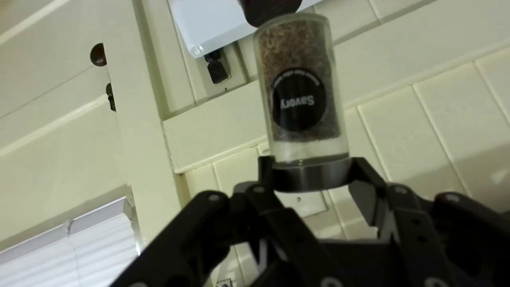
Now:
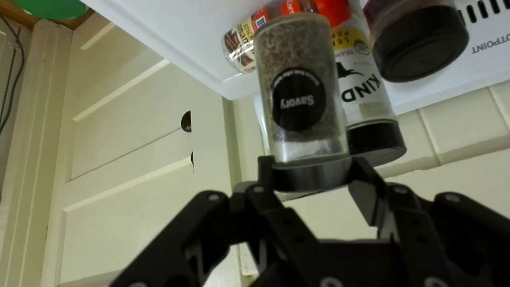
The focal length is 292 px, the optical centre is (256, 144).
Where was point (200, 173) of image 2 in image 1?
[121, 92]
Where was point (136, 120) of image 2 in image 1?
[34, 65]
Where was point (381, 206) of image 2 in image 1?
on the gripper
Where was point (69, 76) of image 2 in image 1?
out of view
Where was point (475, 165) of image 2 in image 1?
[356, 43]
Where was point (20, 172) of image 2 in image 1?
out of view
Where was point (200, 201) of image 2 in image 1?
on the gripper
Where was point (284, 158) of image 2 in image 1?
moved
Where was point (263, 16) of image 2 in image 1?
out of view
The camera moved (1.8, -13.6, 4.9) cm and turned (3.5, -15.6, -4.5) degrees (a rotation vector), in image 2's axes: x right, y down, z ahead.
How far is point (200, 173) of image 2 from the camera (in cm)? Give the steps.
Same point in image 1: (121, 92)
Lens distortion: small
Corrected for the turn = (121, 92) rotated by (-3.5, 15.6, 4.5) degrees = (213, 107)
Disparity in y = 107 - 173 = -66 px
Pixels from centre = 107 - 144 = -37 px
Depth = (focal length · move down - pixels from centre · move ahead) / disparity = (292 · (-13.6) - (-37) · 4.9) / (-66) = (-3971.2 - (-181.3)) / (-66) = -3789.9 / (-66) = 57.4 cm
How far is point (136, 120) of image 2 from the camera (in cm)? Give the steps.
Same point in image 1: (34, 65)
Lens distortion: small
Corrected for the turn = (34, 65) rotated by (-3.5, 15.6, 4.5) degrees = (147, 82)
Disparity in y = 82 - 120 = -38 px
Pixels from centre = 82 - 144 = -62 px
Depth = (focal length · move down - pixels from centre · move ahead) / disparity = (292 · (-13.6) - (-62) · 4.9) / (-38) = (-3971.2 - (-303.8)) / (-38) = -3667.4 / (-38) = 96.5 cm
